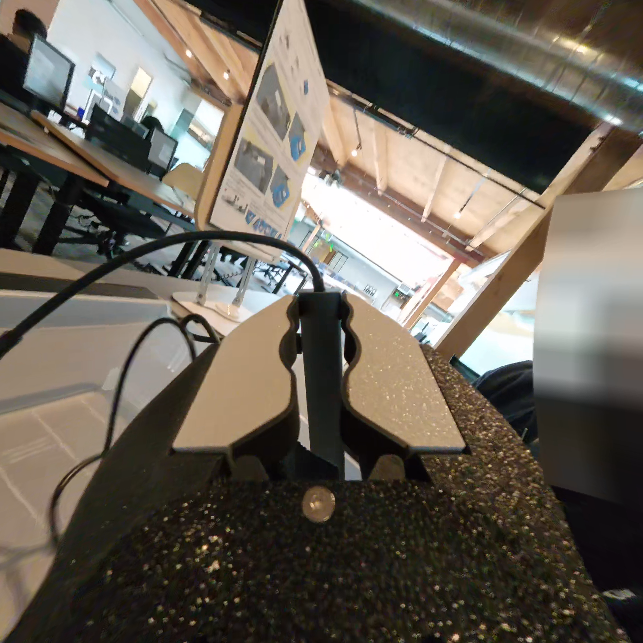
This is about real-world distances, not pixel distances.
The spot at <402, 40> and the spot at <398, 362> sit about 10.7 ft from each other.
Comparing how far the spot at <603, 150> and the spot at <411, 112> are from the camera, the nearer is the spot at <603, 150>.
Between the spot at <398, 362> and the spot at <330, 21>, the more distant from the lens is the spot at <330, 21>.
Measured from the camera, the spot at <156, 196> is 5.3 ft away.
From the lens, the spot at <27, 17> is about 7.8 ft away.
